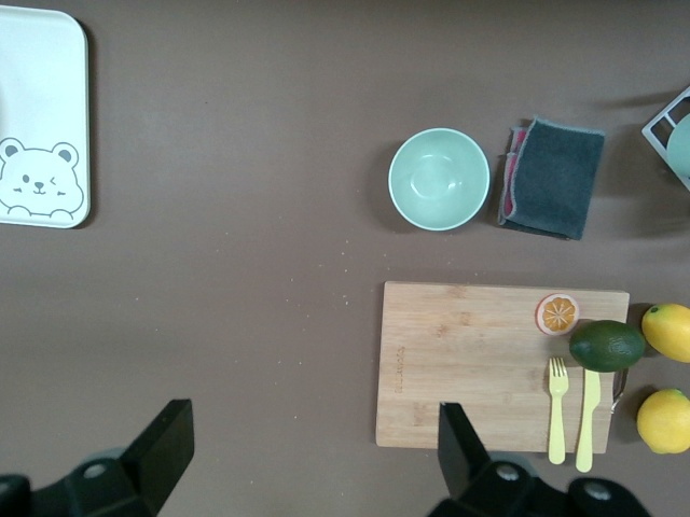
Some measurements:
the wooden cutting board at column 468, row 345 forward separation from fingertips along the tool axis ... 39.3 centimetres.
the wooden cutting board lateral position vs fingertips ... Right by 17.9 centimetres.
